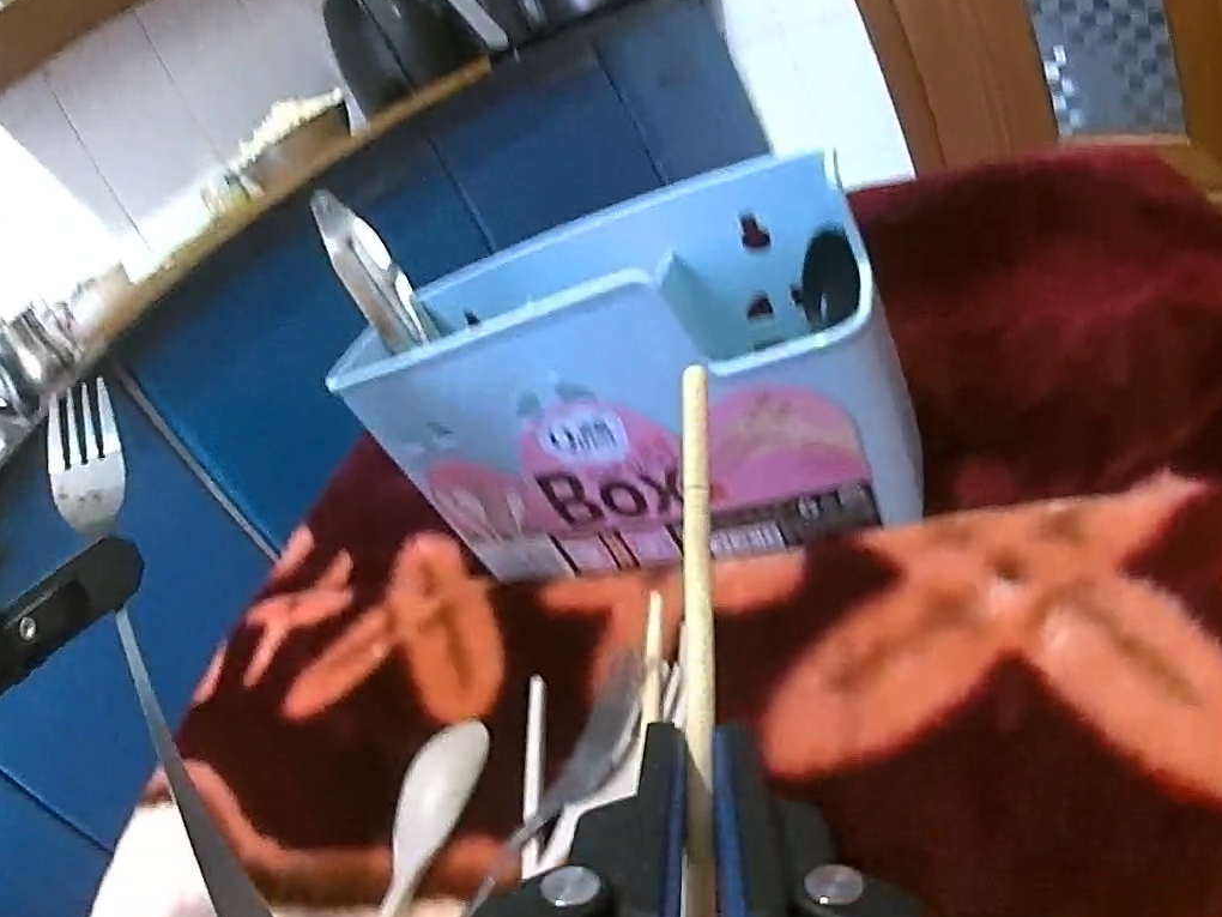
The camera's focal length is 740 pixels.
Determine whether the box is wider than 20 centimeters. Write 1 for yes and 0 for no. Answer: 0
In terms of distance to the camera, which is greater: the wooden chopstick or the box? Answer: the box
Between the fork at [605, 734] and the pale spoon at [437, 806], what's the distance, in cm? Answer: 6.1 centimeters
